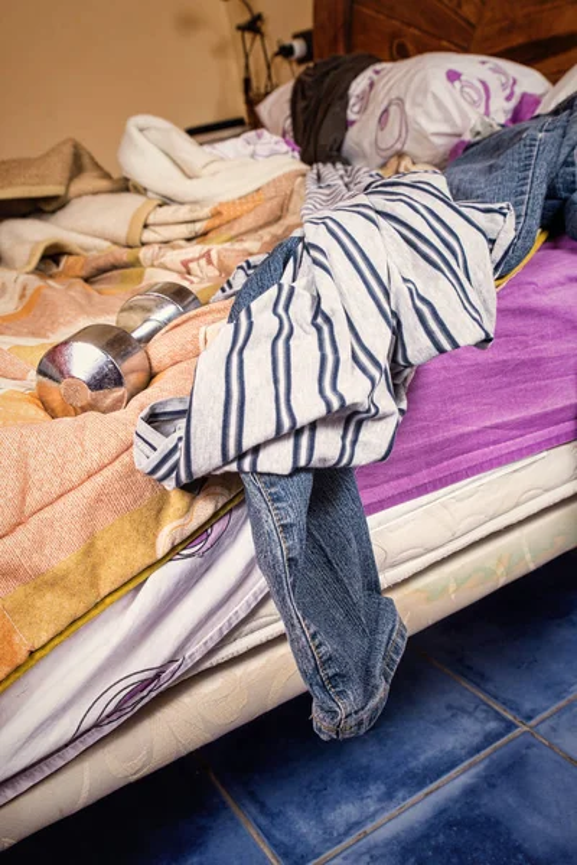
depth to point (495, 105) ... 2.3 m
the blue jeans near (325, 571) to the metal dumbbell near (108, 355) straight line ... 0.4 m
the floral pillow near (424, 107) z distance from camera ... 2.3 m
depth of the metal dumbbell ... 1.5 m
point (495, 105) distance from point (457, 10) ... 0.6 m
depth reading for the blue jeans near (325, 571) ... 1.4 m
